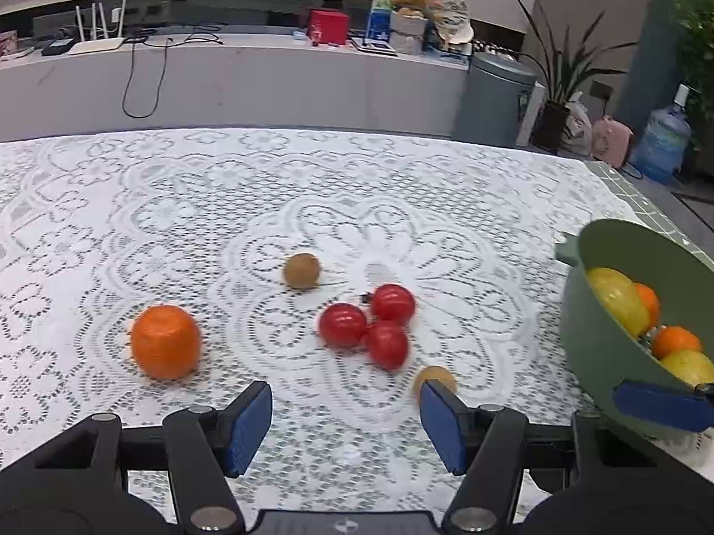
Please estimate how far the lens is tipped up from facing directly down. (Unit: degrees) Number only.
51
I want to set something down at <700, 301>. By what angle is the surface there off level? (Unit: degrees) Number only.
74
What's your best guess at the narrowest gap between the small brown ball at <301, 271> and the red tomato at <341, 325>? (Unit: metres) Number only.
0.04
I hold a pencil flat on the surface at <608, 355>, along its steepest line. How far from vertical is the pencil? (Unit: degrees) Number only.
13
